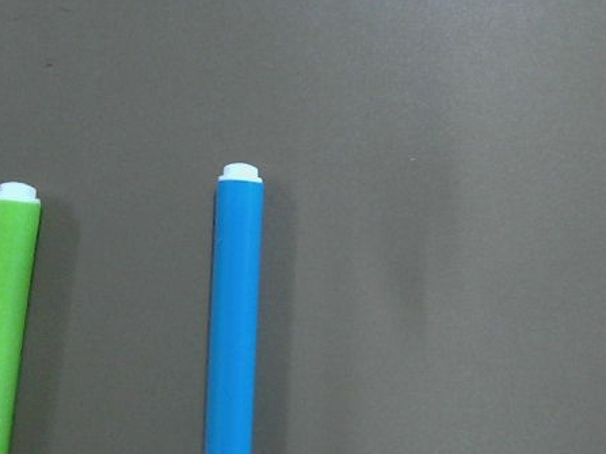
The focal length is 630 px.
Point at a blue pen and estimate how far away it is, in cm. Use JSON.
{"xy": [229, 366], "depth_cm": 20.7}
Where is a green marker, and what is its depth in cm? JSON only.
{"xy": [15, 208], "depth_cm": 20.9}
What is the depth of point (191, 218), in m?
0.22
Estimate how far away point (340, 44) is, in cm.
22.9
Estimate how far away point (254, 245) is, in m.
0.21
